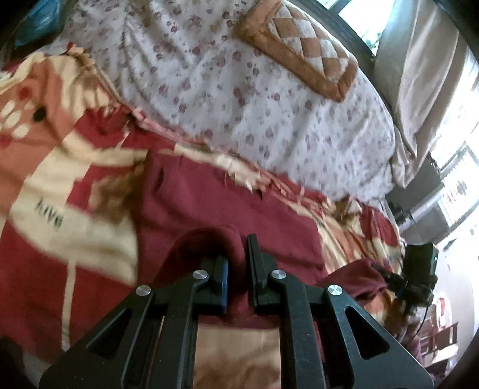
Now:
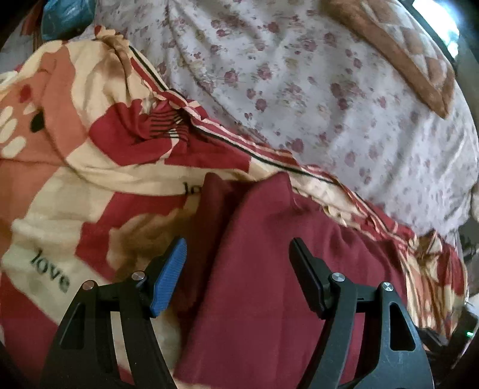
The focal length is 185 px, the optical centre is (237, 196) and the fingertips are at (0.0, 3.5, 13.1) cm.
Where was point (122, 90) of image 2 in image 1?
[93, 98]
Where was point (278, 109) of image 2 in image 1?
[194, 110]
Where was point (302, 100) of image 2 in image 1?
[211, 102]
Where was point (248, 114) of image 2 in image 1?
[174, 115]
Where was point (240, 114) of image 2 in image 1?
[168, 115]
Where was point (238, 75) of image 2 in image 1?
[168, 88]
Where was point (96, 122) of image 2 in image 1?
[80, 118]
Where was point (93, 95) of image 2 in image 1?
[77, 100]
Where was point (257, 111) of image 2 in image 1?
[179, 112]
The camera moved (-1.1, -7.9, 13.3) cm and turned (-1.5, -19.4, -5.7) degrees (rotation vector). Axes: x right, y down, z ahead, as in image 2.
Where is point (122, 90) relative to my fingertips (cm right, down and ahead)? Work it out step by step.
Same point in image 1: (93, 98)
Lens distortion: too large to triangulate
Depth ~ 19.1 cm
Right of the camera ~ -16.2 cm
Down from the camera ~ -14.9 cm
Offset = (right, down, depth) - fingertips = (-16.2, -14.9, 19.1) - (0.0, 3.5, 13.1) = (-16.2, -18.4, 6.0) cm
If I closed now, would that point be between the fingertips? no
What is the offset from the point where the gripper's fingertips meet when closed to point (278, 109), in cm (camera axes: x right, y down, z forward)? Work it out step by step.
Same point in image 1: (194, 110)
Lens distortion: too large to triangulate
Depth ~ 28.0 cm
Right of the camera ~ 6.9 cm
Down from the camera ~ -14.5 cm
Offset = (right, down, depth) - fingertips = (6.9, -14.5, 28.0) - (0.0, 3.5, 13.1) = (6.9, -18.0, 14.9) cm
If I closed now, would that point be between the fingertips? no
